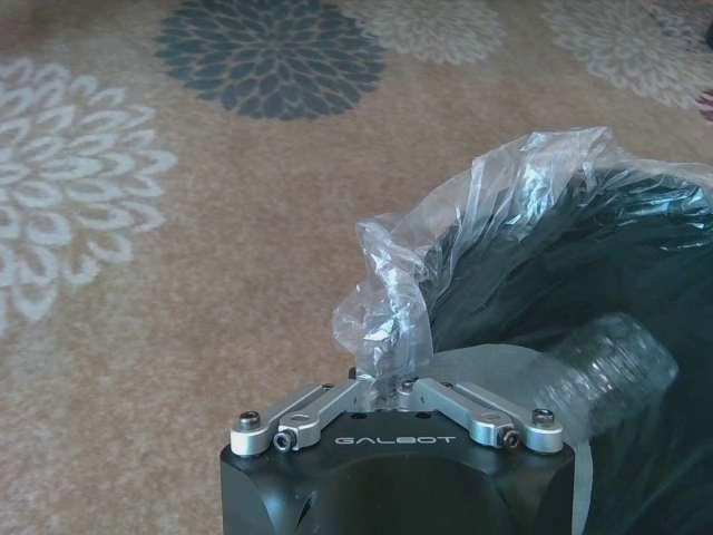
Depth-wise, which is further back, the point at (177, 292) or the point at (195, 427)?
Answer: point at (177, 292)
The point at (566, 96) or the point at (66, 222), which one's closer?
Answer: point at (66, 222)
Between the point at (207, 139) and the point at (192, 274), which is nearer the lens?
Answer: point at (192, 274)
